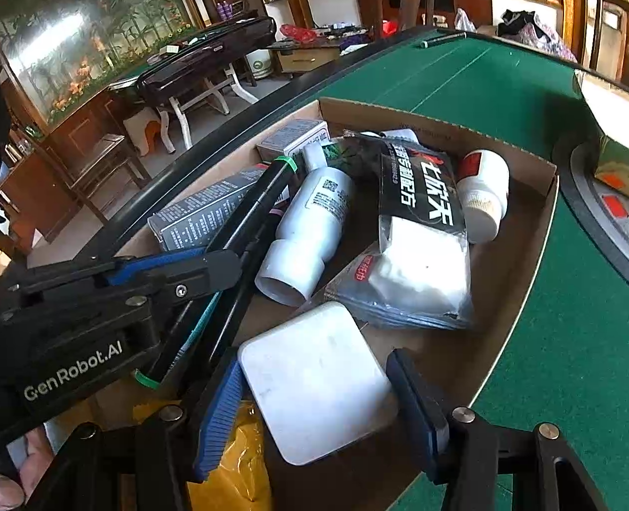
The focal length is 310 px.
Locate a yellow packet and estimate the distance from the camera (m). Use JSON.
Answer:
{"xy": [230, 479], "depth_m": 0.087}

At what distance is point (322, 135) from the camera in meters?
0.216

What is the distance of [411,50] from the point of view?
1.354ft

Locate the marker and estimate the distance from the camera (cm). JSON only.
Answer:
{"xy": [250, 209], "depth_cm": 15.8}

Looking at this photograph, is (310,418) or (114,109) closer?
(310,418)

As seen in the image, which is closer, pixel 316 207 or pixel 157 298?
pixel 157 298

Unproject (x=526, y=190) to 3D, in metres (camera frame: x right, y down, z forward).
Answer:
(0.136, -0.044, 0.161)

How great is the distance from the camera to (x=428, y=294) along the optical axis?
0.119 metres

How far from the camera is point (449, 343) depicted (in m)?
0.130

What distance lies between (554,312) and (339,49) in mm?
2333

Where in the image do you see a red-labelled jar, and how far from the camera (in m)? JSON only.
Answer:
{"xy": [482, 194], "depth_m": 0.142}

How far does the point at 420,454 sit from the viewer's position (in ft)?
0.227

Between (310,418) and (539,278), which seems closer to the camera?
(310,418)

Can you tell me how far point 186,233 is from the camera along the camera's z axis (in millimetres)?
167

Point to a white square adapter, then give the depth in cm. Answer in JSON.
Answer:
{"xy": [315, 379], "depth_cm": 9.9}

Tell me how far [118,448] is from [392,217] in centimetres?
12.9

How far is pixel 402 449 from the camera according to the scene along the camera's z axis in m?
0.105

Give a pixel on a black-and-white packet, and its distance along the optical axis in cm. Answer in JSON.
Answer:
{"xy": [420, 229], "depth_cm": 12.5}

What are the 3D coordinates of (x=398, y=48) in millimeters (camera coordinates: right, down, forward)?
(143, -357, 425)

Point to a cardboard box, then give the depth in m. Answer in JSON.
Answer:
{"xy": [535, 169], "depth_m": 0.149}

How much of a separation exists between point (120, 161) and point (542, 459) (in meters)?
2.001

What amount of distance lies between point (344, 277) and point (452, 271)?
0.154 ft

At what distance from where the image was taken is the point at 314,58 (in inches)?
82.33
